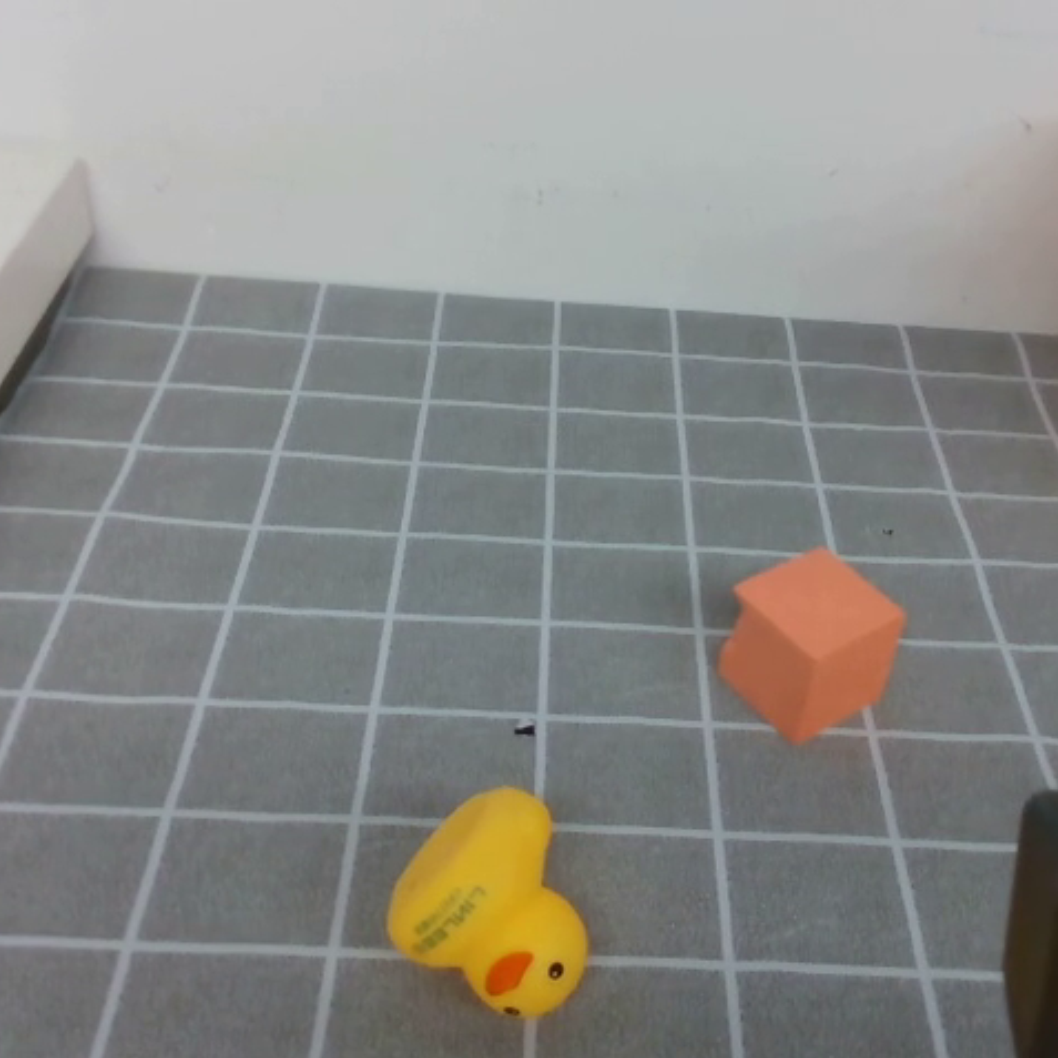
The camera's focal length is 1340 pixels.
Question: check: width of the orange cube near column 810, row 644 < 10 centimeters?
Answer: Yep

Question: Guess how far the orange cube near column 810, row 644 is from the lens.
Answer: Relative to the camera, the orange cube near column 810, row 644 sits at a depth of 376 millimeters.

